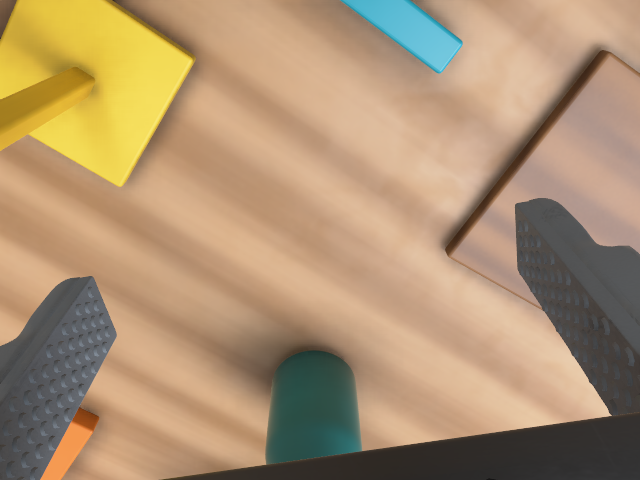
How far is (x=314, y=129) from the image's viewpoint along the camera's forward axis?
299mm

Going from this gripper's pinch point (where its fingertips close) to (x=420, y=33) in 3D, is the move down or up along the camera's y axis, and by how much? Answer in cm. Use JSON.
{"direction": "up", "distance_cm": 10.3}

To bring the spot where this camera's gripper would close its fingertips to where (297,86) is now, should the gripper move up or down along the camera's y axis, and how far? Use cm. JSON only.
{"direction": "up", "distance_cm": 8.6}

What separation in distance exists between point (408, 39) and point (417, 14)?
0.011 meters

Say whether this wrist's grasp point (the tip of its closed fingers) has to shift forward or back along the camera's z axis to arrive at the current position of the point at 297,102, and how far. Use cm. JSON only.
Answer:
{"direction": "forward", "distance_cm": 14.1}

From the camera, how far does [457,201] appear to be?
0.318 meters

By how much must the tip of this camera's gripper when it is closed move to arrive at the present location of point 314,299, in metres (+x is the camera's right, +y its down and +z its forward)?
(0.001, 0.027, 0.193)

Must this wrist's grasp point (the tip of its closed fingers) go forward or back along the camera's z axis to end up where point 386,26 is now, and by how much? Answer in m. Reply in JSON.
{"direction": "forward", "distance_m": 0.108}

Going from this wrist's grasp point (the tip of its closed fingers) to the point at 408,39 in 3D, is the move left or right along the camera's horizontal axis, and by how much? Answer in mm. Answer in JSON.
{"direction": "right", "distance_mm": 45}

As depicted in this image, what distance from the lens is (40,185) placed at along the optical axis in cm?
31.2

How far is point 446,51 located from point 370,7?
4.1 cm

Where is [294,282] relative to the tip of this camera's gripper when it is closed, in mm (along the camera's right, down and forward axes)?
(-11, 17, 188)

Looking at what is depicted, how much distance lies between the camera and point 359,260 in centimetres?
33.4

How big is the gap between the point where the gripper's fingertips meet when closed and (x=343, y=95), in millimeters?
163

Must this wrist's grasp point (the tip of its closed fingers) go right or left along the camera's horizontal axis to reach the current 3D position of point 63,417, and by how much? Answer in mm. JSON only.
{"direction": "left", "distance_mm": 53}

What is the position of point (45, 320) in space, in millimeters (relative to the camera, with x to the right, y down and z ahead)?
(-64, 19, 133)

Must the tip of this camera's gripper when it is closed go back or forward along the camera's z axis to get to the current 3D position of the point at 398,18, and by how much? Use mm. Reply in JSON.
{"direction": "forward", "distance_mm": 107}

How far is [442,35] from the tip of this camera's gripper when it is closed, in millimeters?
162

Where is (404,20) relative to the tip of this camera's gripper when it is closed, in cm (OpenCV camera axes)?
(4.2, -10.8, 10.7)
